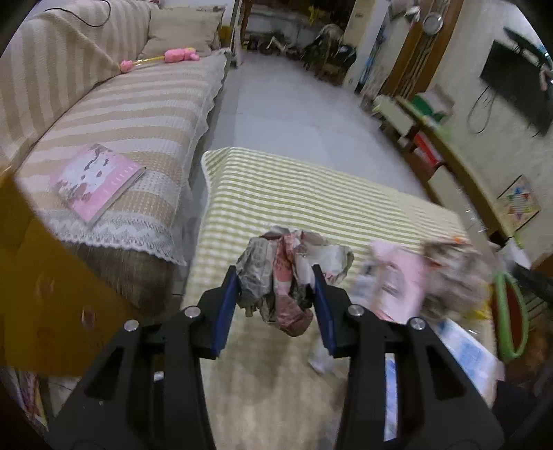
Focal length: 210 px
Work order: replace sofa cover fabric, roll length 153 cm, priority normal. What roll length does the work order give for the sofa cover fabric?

The work order gives a roll length of 153 cm.

Camera-to-worktop at (277, 187) range in centimeters? Reply in plain English.

About 28.1 cm from the camera.

what depth is the surface at (265, 204) at
Measure in centimeters. Reply in plain English.

Approximately 25.9 cm.

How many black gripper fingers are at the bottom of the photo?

There are two black gripper fingers.

For the log: distance between the pink book at (95, 182) and the paper wad at (290, 273) in centimeters? Reply in plain English.

About 36.4 cm, straight-line.

does the pink wrapper at (401, 277) sit further than 10 cm away from the lens

yep

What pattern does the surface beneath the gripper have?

Pale stripes

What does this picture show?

A black gripper holds a crumpled wrapper or piece of paper over a cluttered striped surface, with a striped sofa to the left.

